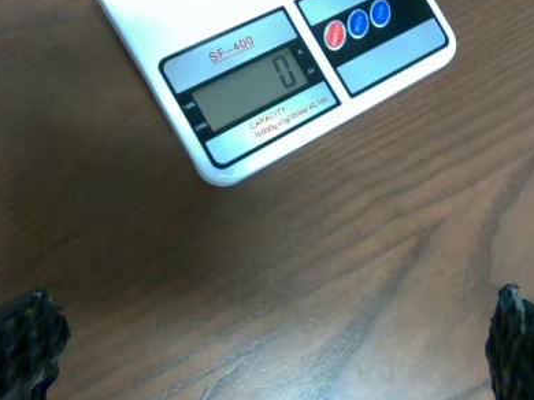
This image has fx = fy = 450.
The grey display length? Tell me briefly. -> I make the grey display about 2.0 inches.
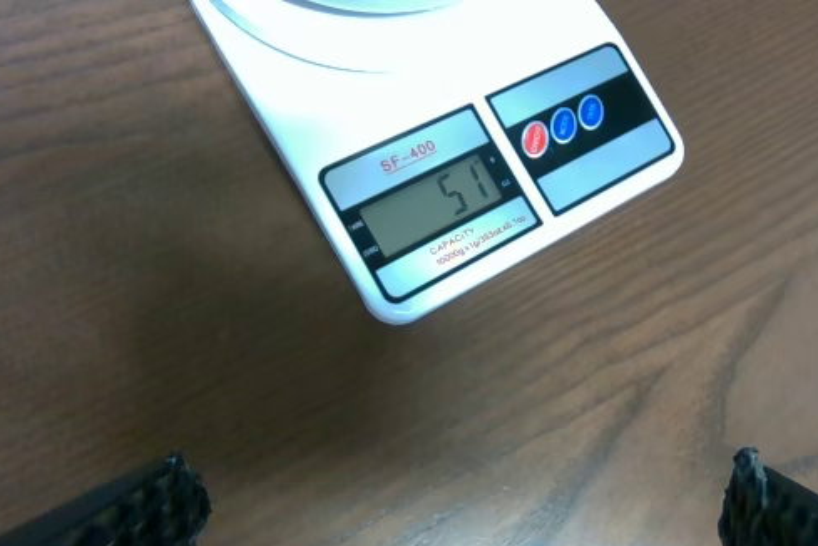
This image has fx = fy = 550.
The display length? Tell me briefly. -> I make the display about 2.0 inches.
